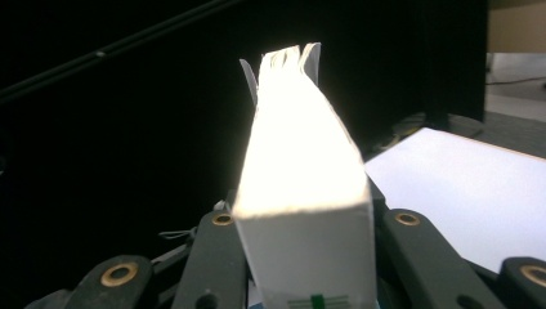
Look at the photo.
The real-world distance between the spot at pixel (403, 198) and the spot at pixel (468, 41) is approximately 110.0 cm.
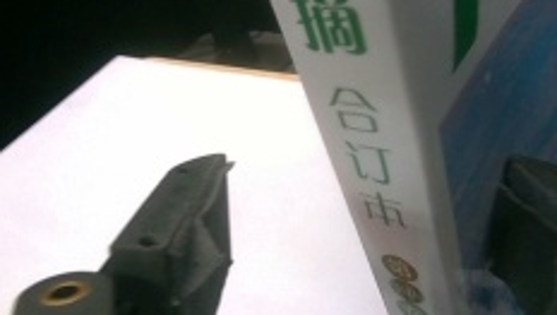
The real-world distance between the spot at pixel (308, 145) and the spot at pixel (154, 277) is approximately 31.4 cm.
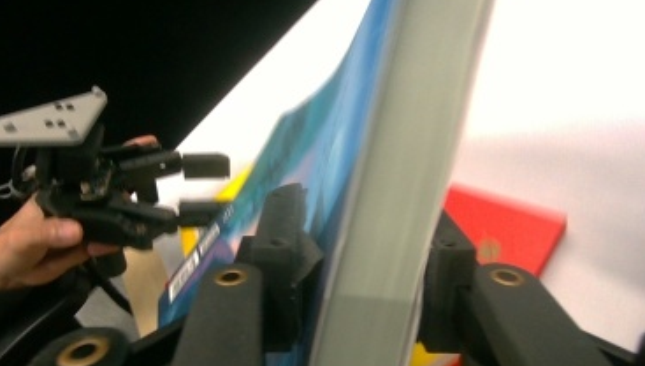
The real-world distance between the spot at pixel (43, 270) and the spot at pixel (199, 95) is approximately 95.9 cm.
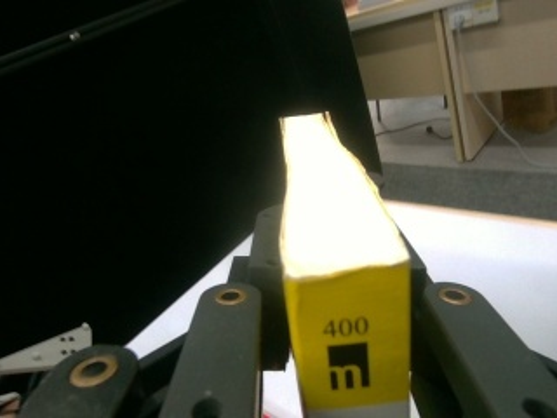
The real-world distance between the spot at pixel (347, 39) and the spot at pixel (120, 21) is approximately 73.1 cm.
